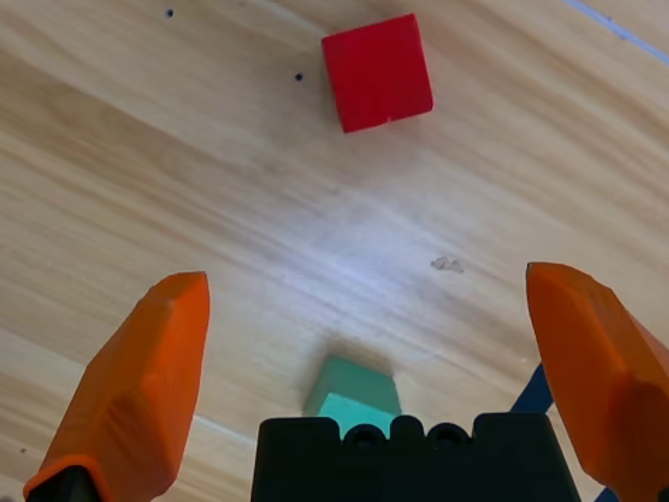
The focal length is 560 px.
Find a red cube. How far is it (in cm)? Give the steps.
Position in the image: (374, 61)
Endpoints: (367, 26), (390, 119)
Span in the image = √((390 − 367)² + (119 − 26)²) = 96 px
Actual span ≈ 3.9 cm
Distance from the camera = focal length × actual span / span in the image = 560 × 3.9 / 96 = 22.8 cm
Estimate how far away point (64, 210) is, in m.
0.29
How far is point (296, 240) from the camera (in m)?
0.29
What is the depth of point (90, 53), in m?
0.27
